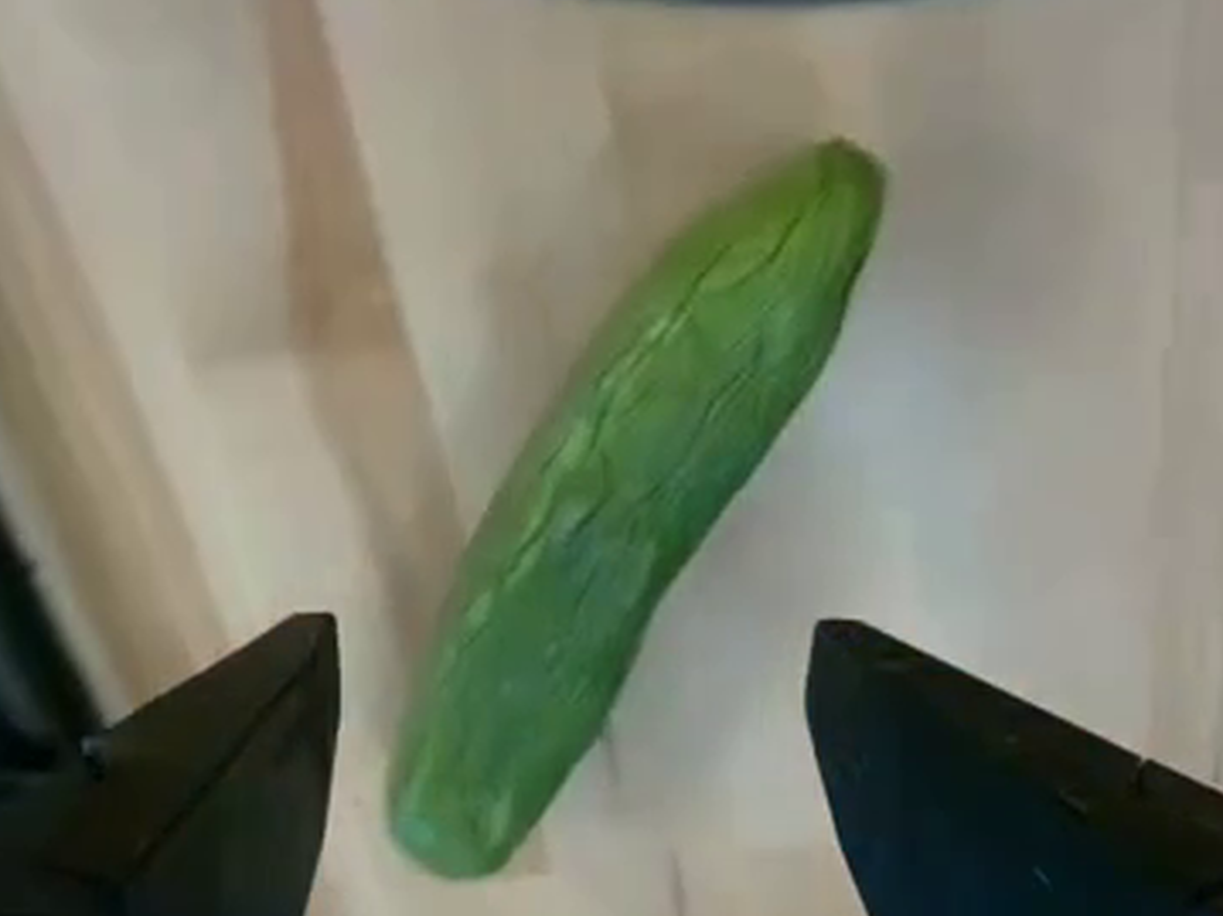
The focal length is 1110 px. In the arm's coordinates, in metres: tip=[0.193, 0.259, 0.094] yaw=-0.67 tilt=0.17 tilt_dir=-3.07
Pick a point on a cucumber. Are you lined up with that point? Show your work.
Cucumber: at (631, 495)
Spot straight below the gripper: (616, 406)
Gap right in the picture ≈ 0.003 m
Gap up in the picture ≈ -0.015 m
Picture right, in the arm's axes = (cos(yaw), sin(yaw)) = (cos(-0.67), sin(-0.67)) = (0.784, -0.621)
Picture up, in the arm's axes = (-sin(yaw), cos(yaw)) = (0.621, 0.784)
Move = gap right × picture right + gap up × picture up = 0.003 × (0.784, -0.621) + (-0.015) × (0.621, 0.784) = (-0.007, -0.014) m
Target = tip + move = (0.193, 0.259) + (-0.007, -0.014) = (0.186, 0.245) m
Length of the move = √((-0.007)² + (-0.014)²) = 0.016 m
Lined up (within 0.02 m)? 0.016 < 0.02, so yes
